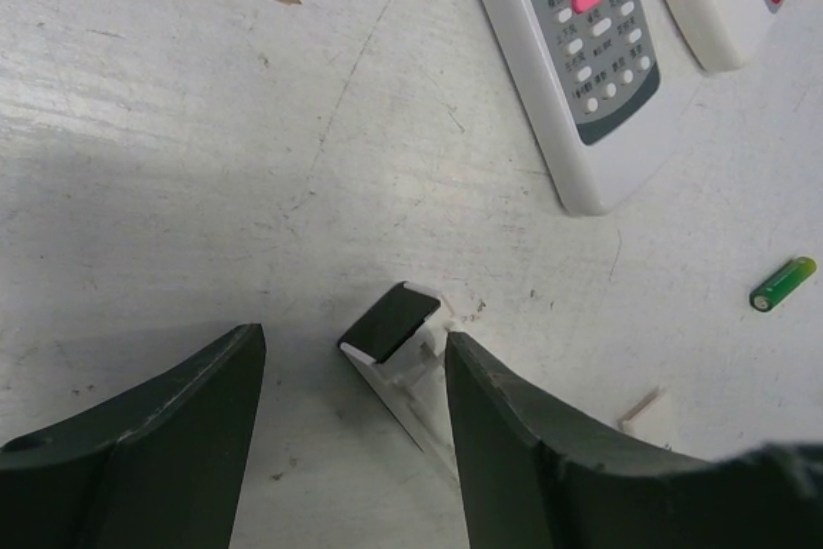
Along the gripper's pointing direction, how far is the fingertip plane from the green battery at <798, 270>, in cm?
~10 centimetres
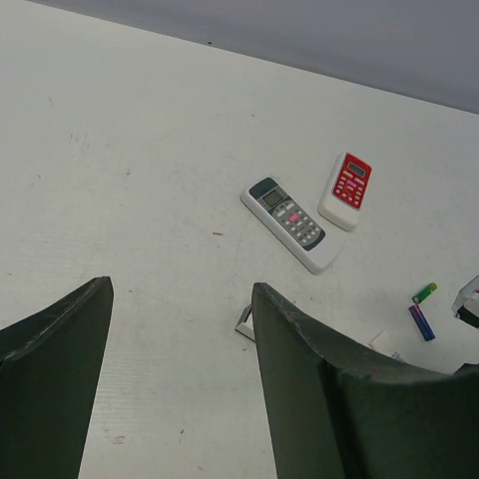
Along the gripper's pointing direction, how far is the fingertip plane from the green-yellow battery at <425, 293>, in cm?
~18 centimetres
